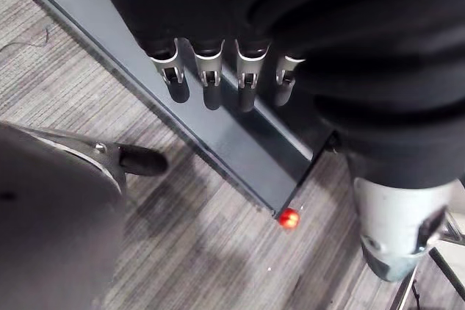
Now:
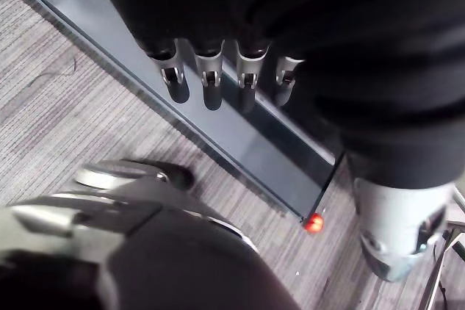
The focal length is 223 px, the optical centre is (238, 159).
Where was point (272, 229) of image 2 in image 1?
[247, 223]
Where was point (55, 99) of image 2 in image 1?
[23, 70]
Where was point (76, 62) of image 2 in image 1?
[49, 33]
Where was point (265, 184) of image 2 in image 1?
[238, 174]
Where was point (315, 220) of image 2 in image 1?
[290, 215]
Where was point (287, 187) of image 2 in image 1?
[261, 180]
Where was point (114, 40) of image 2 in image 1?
[84, 9]
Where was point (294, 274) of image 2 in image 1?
[266, 269]
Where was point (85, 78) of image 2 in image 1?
[57, 51]
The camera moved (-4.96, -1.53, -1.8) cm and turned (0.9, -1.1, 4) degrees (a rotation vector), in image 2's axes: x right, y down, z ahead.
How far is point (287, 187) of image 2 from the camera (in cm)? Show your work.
Match in image 1: (261, 180)
Lens distortion: small
Corrected for the turn = (261, 180) rotated by (-0.9, 1.1, -4) degrees = (267, 182)
Disparity in x = 267 − 287 = -20 px
Pixels from centre = 267 − 238 = 29 px
Depth = (focal length × move right − pixels from centre × move ahead) ÷ disparity = (223 × (-4.96) − 29 × (-1.8)) ÷ (-20) = (-1106.08 − (-52.2)) ÷ (-20) = -1053.88 ÷ (-20) = 52.7 cm
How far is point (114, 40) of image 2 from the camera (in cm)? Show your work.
Match in image 1: (84, 9)
Lens distortion: small
Corrected for the turn = (84, 9) rotated by (-0.9, 1.1, -4) degrees = (82, 27)
Disparity in x = 82 − 114 = -32 px
Pixels from centre = 82 − 238 = -156 px
Depth = (focal length × move right − pixels from centre × move ahead) ÷ disparity = (223 × (-4.96) − (-156) × (-1.8)) ÷ (-32) = (-1106.08 − 280.8) ÷ (-32) = -1386.88 ÷ (-32) = 43.3 cm
